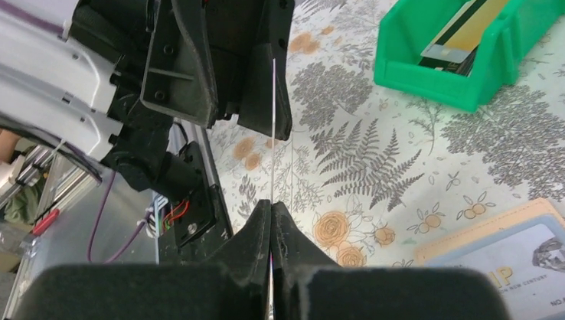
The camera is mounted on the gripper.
camera range to the spot at pixel x=538, y=71 = 31 cm.
the spot at pixel x=89, y=189 ↔ the spot at pixel x=56, y=50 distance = 55 cm.
farther item, the spot at pixel x=479, y=120 vs the spot at pixel x=195, y=225 = The spot at pixel x=195, y=225.
